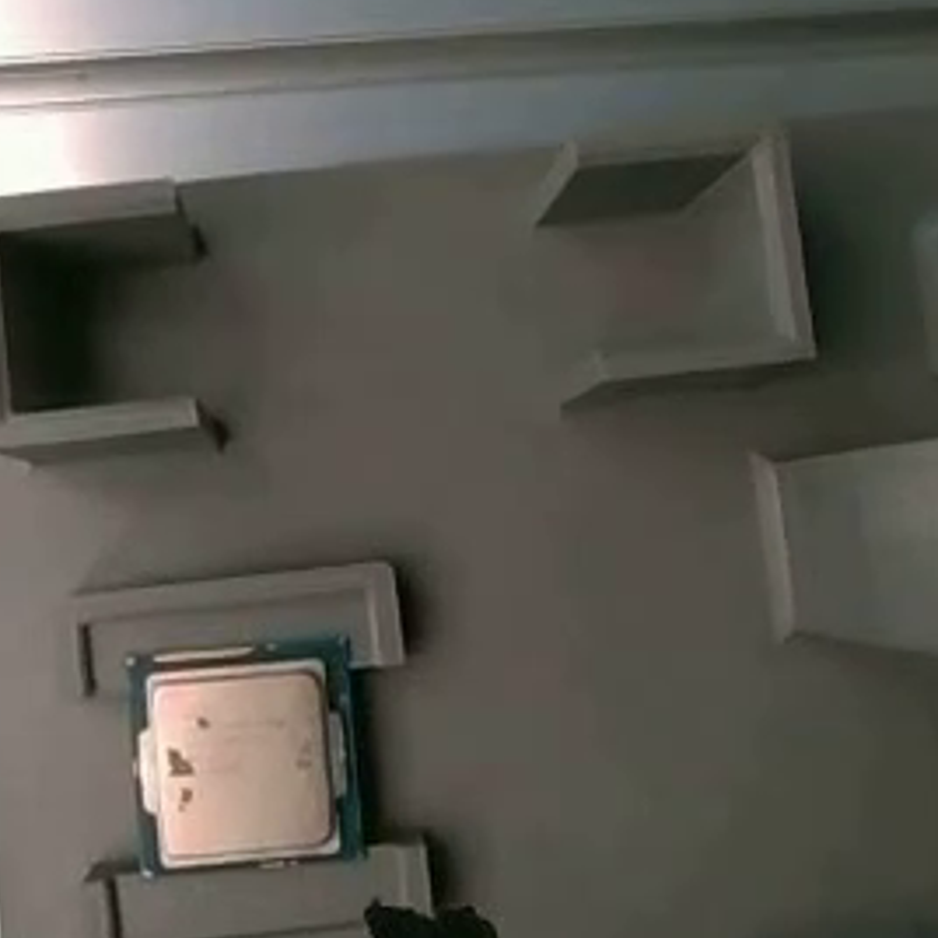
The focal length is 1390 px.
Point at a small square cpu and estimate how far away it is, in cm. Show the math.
Position in the image: (246, 775)
Edge pixels: (237, 649), (254, 862)
Apparent size = √((254 - 237)² + (862 - 649)²) = 214 px
Real size ≈ 3.5 cm
Distance = focal length × real size / apparent size = 1390 × 3.5 / 214 = 22.7 cm
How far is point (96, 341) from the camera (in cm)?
24.4
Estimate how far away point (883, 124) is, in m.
0.25
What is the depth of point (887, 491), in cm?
19.1
